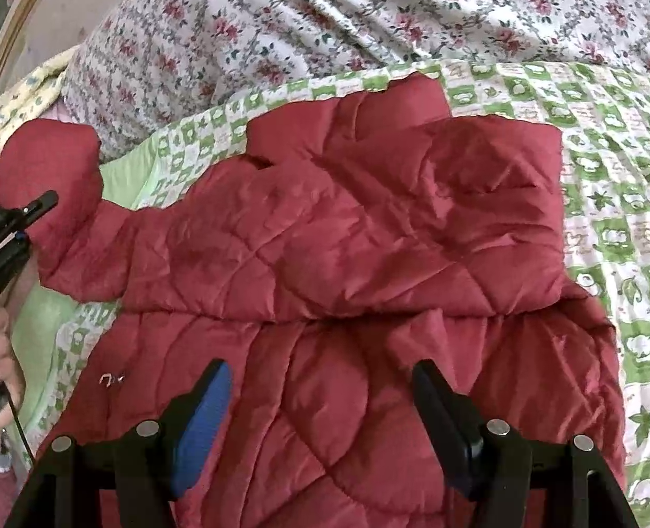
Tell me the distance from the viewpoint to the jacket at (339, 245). Roughly 9.2in.
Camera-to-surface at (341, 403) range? Roughly 7.0in.
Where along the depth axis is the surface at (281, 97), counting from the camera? Roughly 18.3in.
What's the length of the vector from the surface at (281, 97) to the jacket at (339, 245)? Roughly 13.8in.
